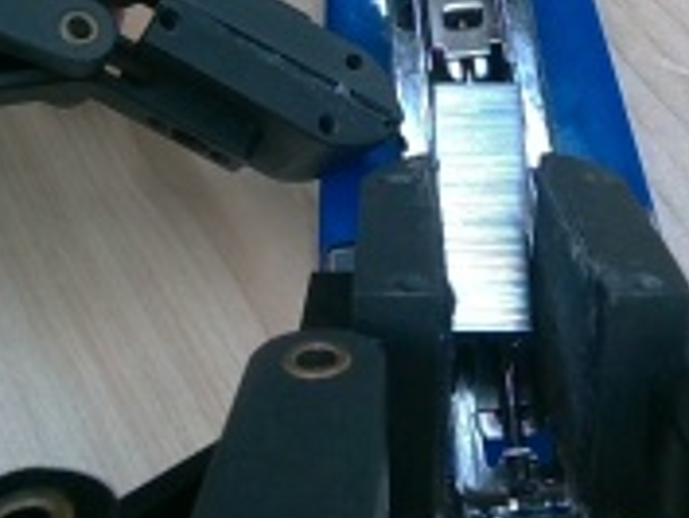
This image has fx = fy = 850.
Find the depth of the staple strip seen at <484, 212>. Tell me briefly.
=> The staple strip seen at <484, 212> sits about 9.5cm away.
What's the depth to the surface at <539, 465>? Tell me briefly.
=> 9.7cm or so.
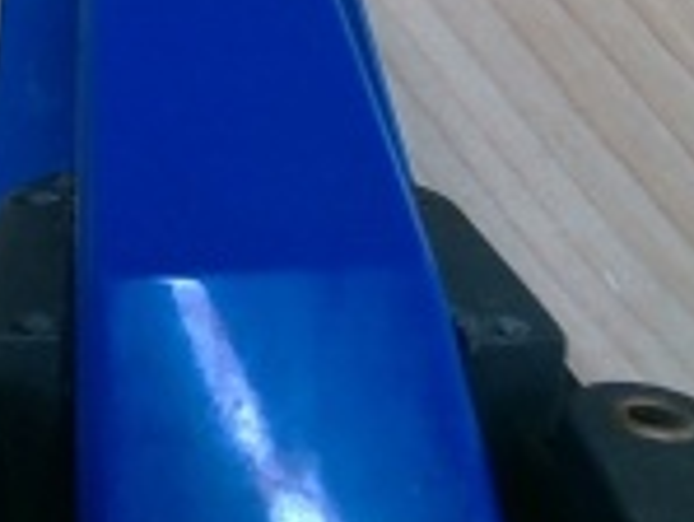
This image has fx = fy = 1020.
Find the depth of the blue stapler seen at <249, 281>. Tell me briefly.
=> The blue stapler seen at <249, 281> sits about 7.5cm away.
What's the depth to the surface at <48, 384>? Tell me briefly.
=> 7.4cm or so.
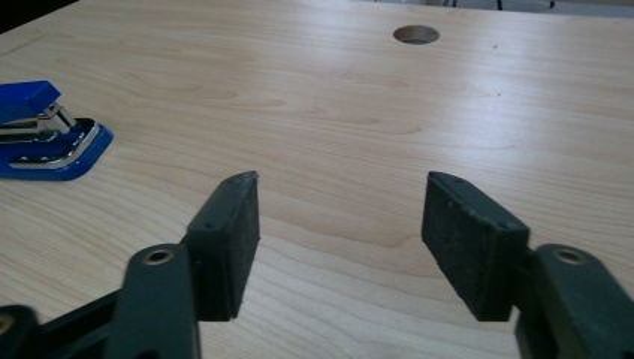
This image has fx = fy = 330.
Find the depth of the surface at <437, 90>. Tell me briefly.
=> The surface at <437, 90> sits about 28.3cm away.
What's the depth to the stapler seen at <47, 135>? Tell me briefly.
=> 23.7cm or so.
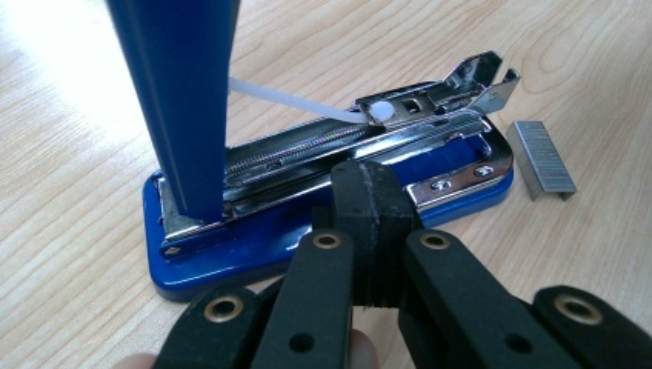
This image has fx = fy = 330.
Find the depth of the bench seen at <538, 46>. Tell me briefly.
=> The bench seen at <538, 46> sits about 18.4cm away.
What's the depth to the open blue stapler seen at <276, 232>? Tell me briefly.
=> 10.8cm or so.
